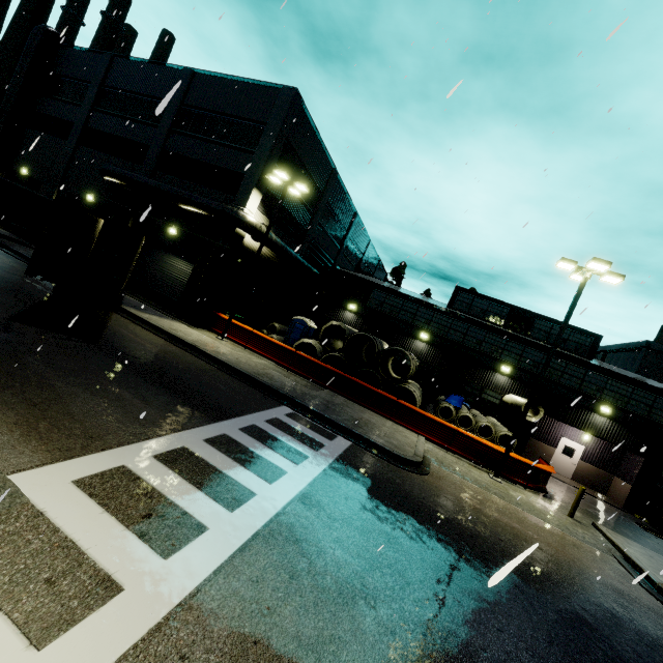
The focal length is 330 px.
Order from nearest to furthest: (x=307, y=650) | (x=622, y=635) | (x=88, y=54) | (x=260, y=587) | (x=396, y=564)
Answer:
(x=307, y=650), (x=260, y=587), (x=396, y=564), (x=622, y=635), (x=88, y=54)

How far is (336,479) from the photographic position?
8281 millimetres

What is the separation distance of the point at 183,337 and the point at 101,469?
10.7m

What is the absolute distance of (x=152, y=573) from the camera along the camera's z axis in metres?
3.88

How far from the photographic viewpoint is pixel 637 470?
67.4 feet

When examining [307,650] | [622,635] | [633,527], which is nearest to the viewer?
[307,650]

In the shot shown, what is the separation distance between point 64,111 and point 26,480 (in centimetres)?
3255

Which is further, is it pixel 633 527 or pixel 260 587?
pixel 633 527

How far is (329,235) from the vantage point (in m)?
31.4

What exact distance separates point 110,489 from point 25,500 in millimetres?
960

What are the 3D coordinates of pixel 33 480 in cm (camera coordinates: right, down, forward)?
(-399, 199, 445)

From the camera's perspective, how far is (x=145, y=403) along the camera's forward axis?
7.92m

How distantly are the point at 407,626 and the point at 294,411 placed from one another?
7.98m

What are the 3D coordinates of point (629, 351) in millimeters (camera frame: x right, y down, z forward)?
(37482, 2542, 41719)

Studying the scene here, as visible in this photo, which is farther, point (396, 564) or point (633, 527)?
point (633, 527)

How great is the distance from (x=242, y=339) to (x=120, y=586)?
16.3 metres

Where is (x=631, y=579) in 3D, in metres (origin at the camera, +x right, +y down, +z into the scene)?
(9.12, 7.55, 10.09)

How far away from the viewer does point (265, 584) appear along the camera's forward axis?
14.4 feet

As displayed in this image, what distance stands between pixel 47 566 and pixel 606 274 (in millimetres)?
18460

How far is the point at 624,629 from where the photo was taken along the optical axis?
7.11 m

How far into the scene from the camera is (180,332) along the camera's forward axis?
15.9 metres

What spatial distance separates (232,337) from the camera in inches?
773
